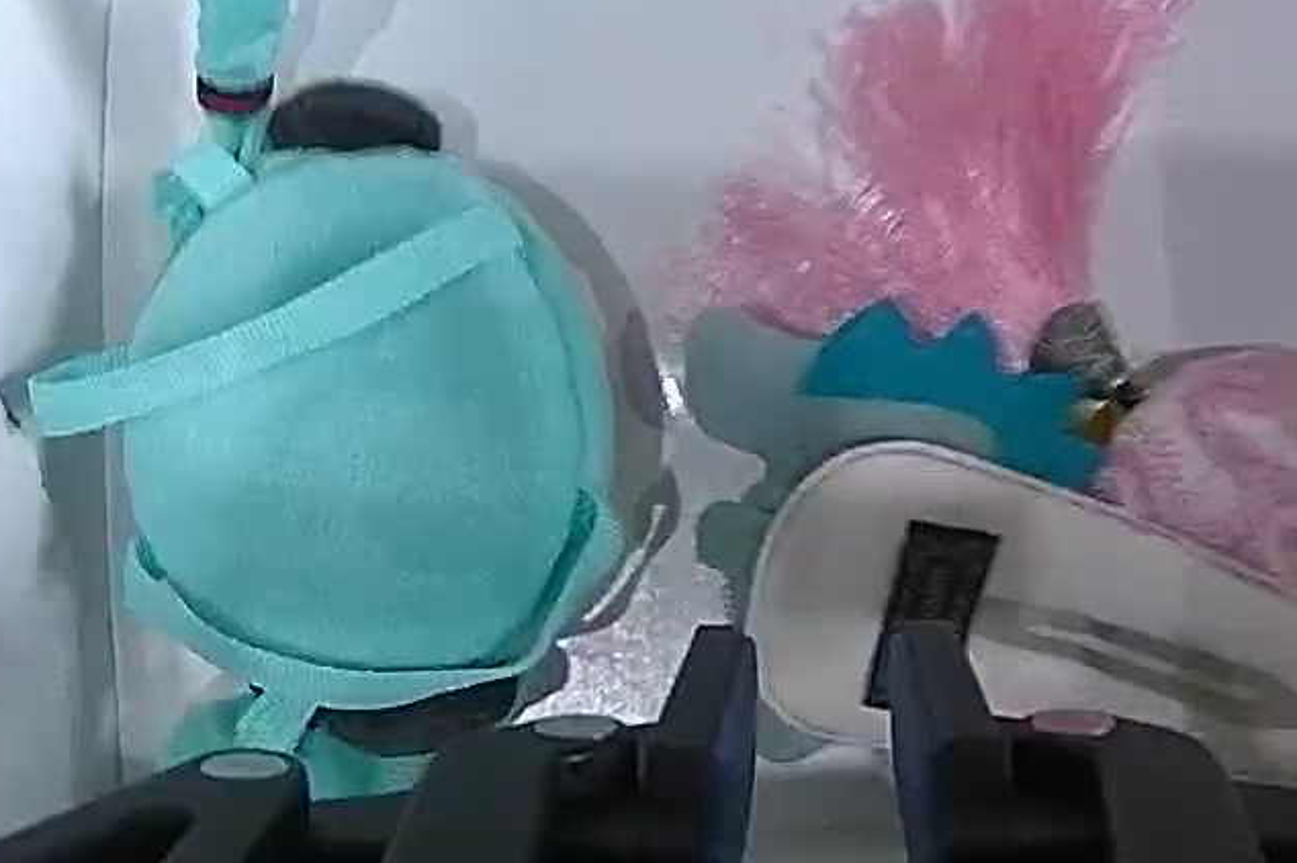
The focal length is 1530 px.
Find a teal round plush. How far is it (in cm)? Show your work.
Pixel: (385, 506)
Endpoints: (367, 154), (367, 673)
Apparent size = 673 - 154 = 519 px
True size ≈ 8.9 cm
Distance = focal length × true size / apparent size = 1530 × 8.9 / 519 = 26.2 cm
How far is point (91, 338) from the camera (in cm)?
27.7
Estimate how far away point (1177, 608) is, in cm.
22.5
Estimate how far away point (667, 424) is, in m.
0.281
